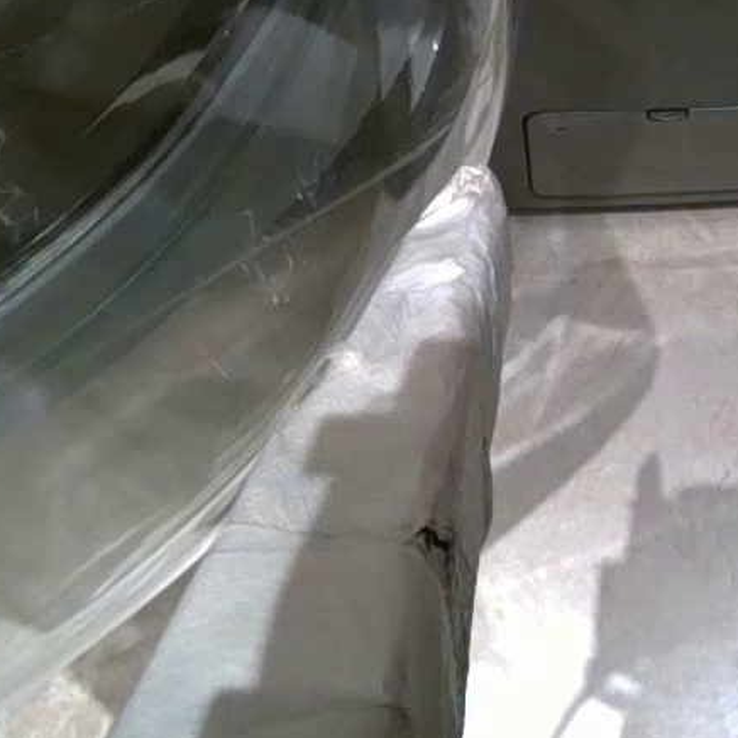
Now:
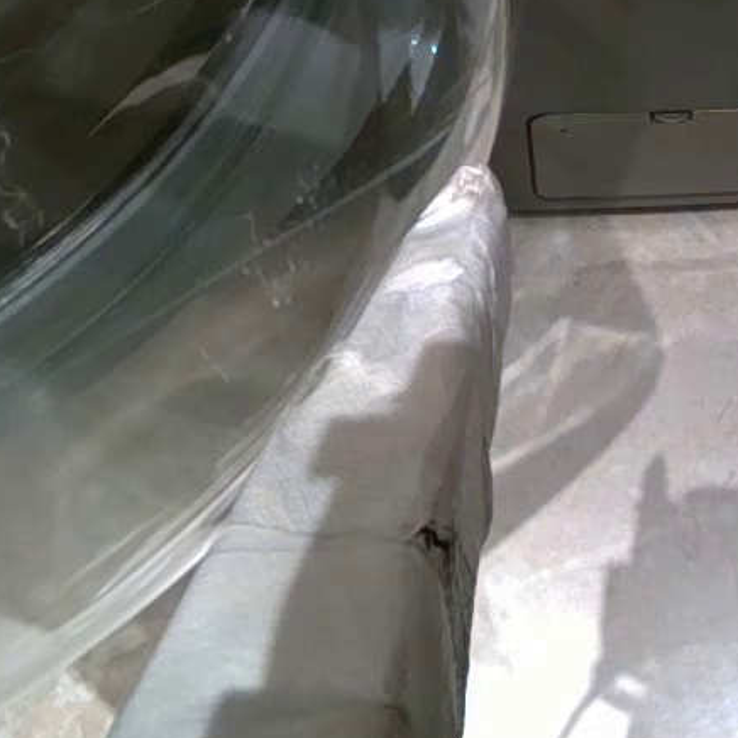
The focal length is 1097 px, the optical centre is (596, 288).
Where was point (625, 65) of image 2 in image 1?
[622, 63]
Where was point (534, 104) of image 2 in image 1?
[531, 101]
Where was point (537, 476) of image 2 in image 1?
[533, 475]
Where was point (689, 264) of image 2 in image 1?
[685, 263]
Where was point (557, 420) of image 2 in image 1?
[553, 419]
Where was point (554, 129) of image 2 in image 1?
[550, 127]
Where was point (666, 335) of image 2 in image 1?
[662, 334]
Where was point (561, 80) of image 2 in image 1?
[557, 78]
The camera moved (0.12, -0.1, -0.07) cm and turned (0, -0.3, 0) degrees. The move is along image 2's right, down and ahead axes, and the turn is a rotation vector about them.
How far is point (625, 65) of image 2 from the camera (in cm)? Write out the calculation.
In image 1: (622, 63)
Lens distortion: small
With the camera's turn undone = (622, 63) rotated by (0, 0.3, 0) degrees = (628, 63)
Parallax in x = 628 - 625 = 3 px, too small to triangulate
Depth: about 57.0 cm
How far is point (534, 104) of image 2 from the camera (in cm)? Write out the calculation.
In image 1: (531, 101)
Lens distortion: small
With the camera's turn undone = (531, 101) rotated by (0, 0.3, 0) degrees = (537, 101)
Parallax in x = 537 - 534 = 3 px, too small to triangulate
Depth: about 60.0 cm
